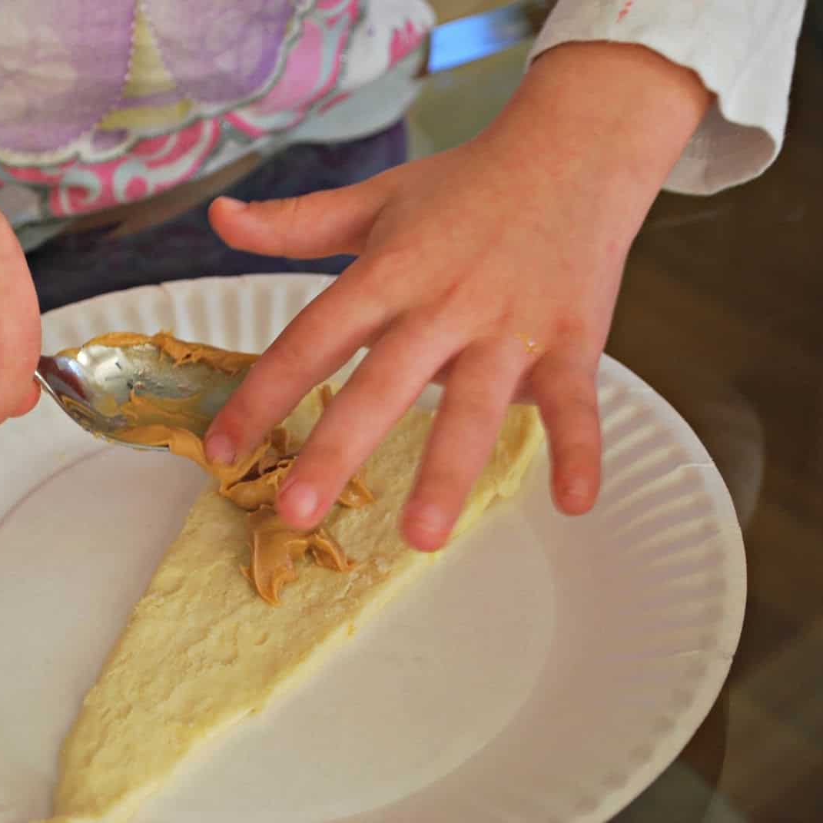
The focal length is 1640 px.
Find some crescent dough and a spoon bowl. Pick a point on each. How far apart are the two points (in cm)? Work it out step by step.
Crescent dough: at (249, 636), depth ≈ 36.4 cm
Spoon bowl: at (130, 379), depth ≈ 38.5 cm
Difference across the image ≈ 6.4 cm
Depth difference = 38.5 - 36.4 = 2.1 cm
Total distance = √(difference across the image² + depth difference²) = √(6.4² + 2.1²) = 6.7 cm
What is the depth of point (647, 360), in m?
0.414
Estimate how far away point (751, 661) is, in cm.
34.6
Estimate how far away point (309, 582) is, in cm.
37.4
